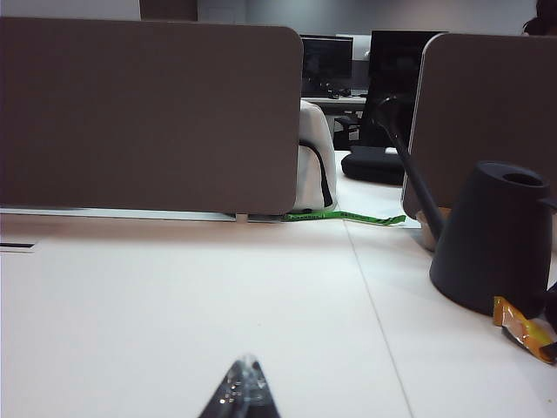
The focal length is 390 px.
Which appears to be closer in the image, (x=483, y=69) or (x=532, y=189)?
(x=532, y=189)

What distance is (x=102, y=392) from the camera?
365 millimetres

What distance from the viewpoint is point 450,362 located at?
0.420 meters

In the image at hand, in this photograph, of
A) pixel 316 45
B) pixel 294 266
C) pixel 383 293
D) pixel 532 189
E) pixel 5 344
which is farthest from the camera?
pixel 316 45

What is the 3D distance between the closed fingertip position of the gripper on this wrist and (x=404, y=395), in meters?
0.335

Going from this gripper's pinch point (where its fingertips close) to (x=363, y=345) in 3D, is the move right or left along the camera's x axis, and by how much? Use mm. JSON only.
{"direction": "right", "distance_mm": 97}

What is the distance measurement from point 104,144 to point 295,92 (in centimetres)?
34.2

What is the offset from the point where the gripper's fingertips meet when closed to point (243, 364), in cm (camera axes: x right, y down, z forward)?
(-3.2, 12.3, 30.9)

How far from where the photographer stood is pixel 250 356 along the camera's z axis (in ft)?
1.362

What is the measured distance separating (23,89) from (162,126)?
23.2cm

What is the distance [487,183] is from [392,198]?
0.426m

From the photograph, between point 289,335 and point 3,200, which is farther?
point 3,200

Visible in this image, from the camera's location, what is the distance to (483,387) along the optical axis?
1.274 feet

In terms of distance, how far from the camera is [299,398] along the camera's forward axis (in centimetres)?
36.7

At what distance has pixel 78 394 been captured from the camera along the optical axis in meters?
0.362

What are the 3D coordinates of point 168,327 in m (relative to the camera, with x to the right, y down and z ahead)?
(-0.132, 0.137, 0.455)

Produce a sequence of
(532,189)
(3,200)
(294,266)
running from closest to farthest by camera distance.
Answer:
1. (532,189)
2. (294,266)
3. (3,200)

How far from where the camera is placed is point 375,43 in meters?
3.051

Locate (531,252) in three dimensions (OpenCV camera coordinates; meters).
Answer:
(0.293, 0.053, 0.471)

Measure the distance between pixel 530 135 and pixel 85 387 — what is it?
702 mm

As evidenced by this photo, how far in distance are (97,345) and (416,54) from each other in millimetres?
3011

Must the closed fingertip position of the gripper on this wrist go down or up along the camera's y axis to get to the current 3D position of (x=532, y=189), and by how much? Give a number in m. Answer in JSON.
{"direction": "up", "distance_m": 0.058}

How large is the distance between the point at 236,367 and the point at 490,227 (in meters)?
0.339

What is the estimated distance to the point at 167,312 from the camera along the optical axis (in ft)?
1.580

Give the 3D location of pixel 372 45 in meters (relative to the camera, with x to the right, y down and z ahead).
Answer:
(0.683, -1.249, 3.063)

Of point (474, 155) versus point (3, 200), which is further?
point (3, 200)

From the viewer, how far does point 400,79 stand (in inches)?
116.69
